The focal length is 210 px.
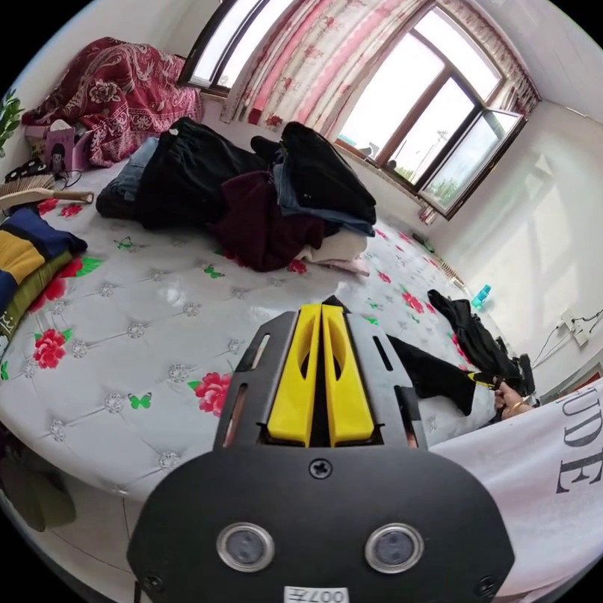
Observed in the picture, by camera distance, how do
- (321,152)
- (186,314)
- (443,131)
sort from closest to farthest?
1. (186,314)
2. (321,152)
3. (443,131)

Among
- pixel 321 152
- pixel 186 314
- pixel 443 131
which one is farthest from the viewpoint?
pixel 443 131

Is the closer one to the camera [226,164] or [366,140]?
[226,164]

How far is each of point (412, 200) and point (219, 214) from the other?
2.58m

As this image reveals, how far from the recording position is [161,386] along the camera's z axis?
336 millimetres

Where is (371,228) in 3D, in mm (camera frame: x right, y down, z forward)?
(300, -321, 838)

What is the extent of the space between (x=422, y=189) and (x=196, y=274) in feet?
10.01

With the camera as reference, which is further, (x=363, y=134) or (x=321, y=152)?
(x=363, y=134)

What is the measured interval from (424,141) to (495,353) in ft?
8.63

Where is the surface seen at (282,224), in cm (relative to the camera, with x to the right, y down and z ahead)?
(-7.0, -27.2, 71.1)

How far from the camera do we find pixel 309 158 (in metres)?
0.61

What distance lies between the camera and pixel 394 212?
7.935 feet

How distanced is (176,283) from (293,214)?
17.56 inches

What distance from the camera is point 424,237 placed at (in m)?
2.61

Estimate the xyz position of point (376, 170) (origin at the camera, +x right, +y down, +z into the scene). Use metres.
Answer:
(0.838, -1.548, 2.061)

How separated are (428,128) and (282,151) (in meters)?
2.44

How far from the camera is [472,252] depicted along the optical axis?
2.06 m

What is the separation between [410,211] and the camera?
7.856 feet

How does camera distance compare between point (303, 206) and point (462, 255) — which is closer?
point (303, 206)

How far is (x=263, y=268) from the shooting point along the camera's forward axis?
0.69 meters

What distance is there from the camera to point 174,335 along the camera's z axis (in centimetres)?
41.8

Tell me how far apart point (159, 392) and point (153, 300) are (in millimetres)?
231

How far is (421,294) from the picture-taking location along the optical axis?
1.23 m
